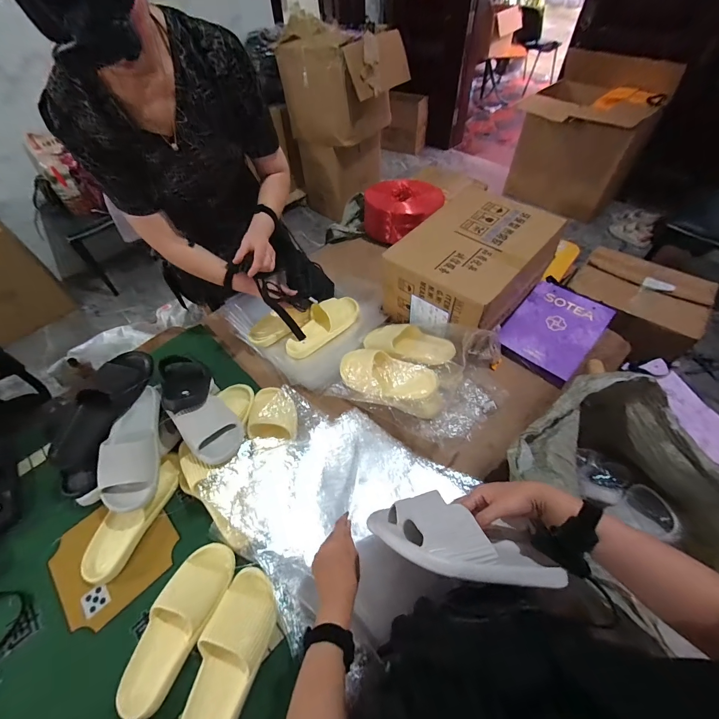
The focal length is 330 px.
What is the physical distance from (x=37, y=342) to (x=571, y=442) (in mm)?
2370

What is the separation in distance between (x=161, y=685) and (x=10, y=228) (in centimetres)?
220.4

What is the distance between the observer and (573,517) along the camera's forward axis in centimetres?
42.1

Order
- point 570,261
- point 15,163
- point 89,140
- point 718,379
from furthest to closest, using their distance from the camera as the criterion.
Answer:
point 15,163 → point 718,379 → point 570,261 → point 89,140

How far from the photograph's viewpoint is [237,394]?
0.814 m

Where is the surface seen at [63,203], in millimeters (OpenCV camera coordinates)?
(-1475, -778, 1661)

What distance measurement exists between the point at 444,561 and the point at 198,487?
0.471 m

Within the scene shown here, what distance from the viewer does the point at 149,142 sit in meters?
0.655

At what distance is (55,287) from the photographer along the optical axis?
6.078 ft

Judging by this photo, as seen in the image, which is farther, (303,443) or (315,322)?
(315,322)

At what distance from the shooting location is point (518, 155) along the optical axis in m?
2.020

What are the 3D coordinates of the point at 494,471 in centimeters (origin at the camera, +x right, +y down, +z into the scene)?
(30.6, 25.3, 75.3)

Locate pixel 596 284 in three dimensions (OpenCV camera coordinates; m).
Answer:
(0.917, -0.290, 1.288)

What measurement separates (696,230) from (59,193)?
3.167 meters

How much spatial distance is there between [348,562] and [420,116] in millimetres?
2744

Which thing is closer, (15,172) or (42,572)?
(42,572)

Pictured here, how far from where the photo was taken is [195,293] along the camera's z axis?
3.446 feet

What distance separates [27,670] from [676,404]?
145.8cm

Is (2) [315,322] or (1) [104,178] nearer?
(1) [104,178]

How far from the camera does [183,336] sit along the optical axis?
0.982 metres

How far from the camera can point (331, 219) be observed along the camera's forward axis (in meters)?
2.192

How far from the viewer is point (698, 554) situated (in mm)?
700

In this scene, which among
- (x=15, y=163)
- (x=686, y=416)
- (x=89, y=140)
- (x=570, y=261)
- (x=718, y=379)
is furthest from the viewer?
(x=15, y=163)
